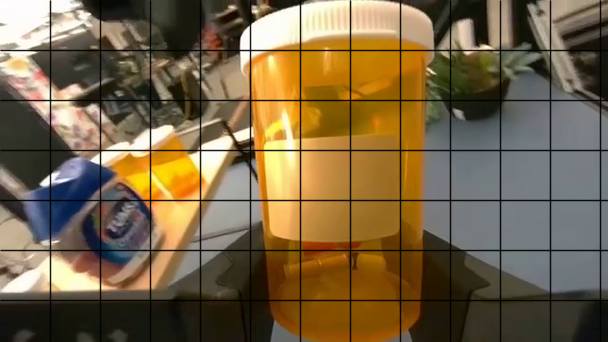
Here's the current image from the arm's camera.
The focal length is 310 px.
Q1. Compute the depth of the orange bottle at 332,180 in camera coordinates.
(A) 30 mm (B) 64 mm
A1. B

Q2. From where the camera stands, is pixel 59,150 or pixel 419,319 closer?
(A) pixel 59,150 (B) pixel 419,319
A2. B

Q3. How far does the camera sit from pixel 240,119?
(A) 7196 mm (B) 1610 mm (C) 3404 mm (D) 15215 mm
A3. C

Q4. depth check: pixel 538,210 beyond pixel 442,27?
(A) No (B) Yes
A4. A

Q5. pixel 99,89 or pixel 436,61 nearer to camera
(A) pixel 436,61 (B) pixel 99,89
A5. A

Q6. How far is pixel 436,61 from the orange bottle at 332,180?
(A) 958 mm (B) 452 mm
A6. B

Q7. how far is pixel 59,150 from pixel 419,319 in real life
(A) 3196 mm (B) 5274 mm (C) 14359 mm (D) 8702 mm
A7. B

